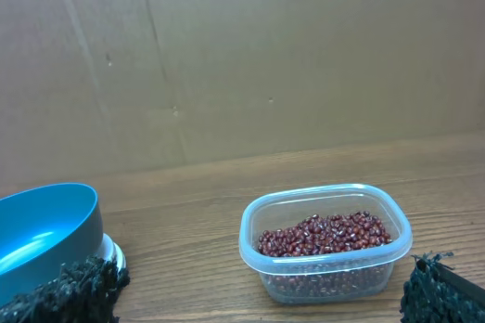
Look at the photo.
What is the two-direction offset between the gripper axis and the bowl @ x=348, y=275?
The in-plane displacement from the gripper axis to the bowl @ x=348, y=275 amounts to 0.071m to the right and 0.126m down.

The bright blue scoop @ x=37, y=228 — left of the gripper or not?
yes

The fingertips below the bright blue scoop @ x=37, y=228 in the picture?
Yes.

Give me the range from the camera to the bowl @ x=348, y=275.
Along the camera's viewing axis, the bowl @ x=348, y=275 is 0.263m out.

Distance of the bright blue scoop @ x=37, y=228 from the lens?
From the viewpoint of this photo, the bright blue scoop @ x=37, y=228 is 0.373m away.

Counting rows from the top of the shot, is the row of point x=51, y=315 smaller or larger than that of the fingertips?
The row number is larger for point x=51, y=315.

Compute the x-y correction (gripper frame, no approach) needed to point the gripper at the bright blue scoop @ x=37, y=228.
The in-plane displacement from the gripper axis to the bright blue scoop @ x=37, y=228 amounts to 0.288m to the left and 0.156m down.

